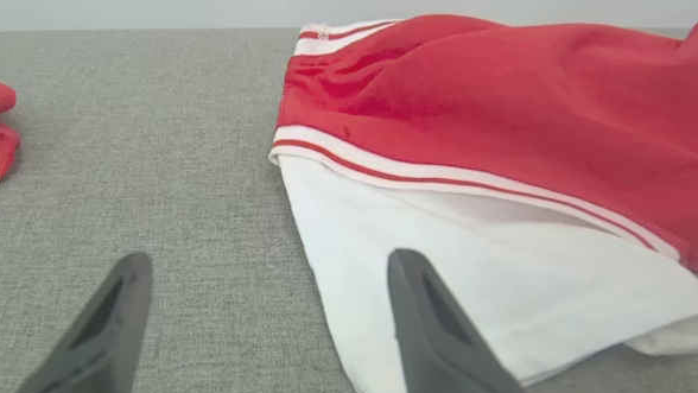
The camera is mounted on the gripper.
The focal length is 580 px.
- distance from camera to the point at <547, 46>: 11 inches
- the point at <419, 315> camera range: 4 inches
- shallower of the point at <157, 194> and the point at <205, 131>: the point at <157, 194>
- range to the point at <209, 126>: 12 inches
- range to the point at <464, 147>: 10 inches
- the point at <440, 153> depth estimate: 10 inches
